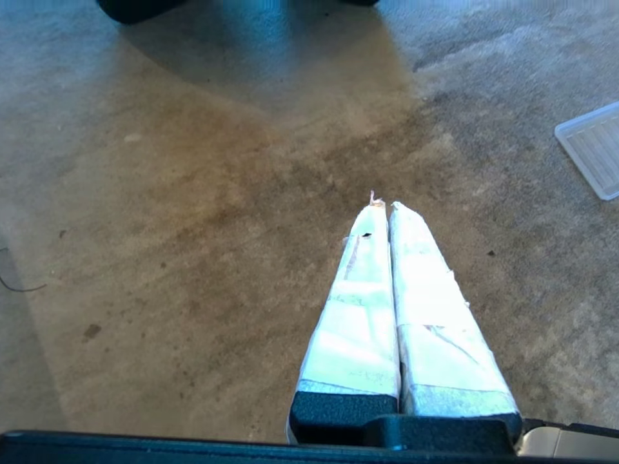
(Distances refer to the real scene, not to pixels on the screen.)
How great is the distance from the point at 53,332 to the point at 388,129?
26.17 inches

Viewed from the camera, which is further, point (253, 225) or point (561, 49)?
point (561, 49)

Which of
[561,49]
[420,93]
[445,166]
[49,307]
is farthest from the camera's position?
[561,49]

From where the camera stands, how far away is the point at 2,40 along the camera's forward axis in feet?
2.817

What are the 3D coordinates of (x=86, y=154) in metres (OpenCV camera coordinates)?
(-0.391, -0.136, 0.774)

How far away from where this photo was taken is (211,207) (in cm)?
74.4

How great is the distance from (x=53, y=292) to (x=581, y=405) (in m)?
0.864

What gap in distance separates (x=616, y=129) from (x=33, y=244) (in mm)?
1129

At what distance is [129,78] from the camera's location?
0.836 meters

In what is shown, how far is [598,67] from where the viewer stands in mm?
901

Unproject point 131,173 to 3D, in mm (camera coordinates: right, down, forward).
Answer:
(-309, -102, 763)

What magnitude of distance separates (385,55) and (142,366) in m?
0.749

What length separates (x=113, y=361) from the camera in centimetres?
65.0

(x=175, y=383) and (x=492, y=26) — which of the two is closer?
(x=175, y=383)

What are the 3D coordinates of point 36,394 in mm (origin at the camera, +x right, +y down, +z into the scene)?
(-391, 235, 633)

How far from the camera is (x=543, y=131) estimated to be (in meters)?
0.830

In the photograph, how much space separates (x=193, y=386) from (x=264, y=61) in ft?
2.051

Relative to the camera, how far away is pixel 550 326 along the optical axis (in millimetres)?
683

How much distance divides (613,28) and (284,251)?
0.968 metres

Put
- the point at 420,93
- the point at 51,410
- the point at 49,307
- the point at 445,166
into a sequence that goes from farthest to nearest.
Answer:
the point at 420,93, the point at 445,166, the point at 49,307, the point at 51,410

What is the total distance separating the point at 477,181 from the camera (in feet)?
2.562

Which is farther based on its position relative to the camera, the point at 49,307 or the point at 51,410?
the point at 49,307

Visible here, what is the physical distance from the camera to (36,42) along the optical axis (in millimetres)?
860
